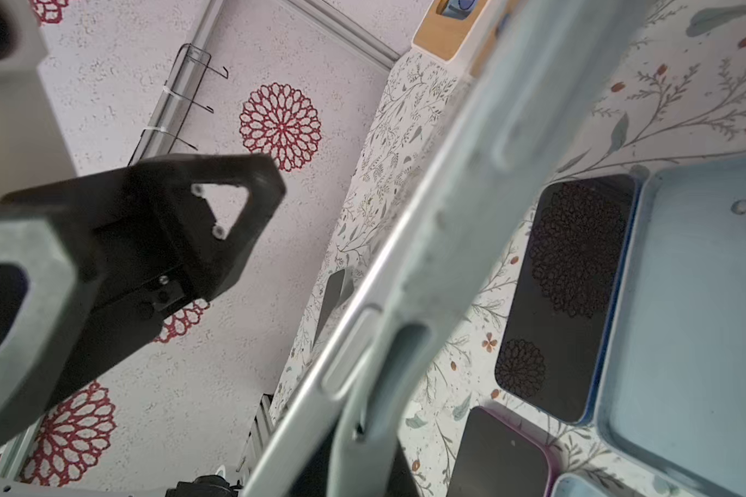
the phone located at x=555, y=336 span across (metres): 0.066
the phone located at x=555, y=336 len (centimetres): 14.7
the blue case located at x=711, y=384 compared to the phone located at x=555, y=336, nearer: blue case
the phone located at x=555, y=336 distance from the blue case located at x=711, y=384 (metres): 0.077
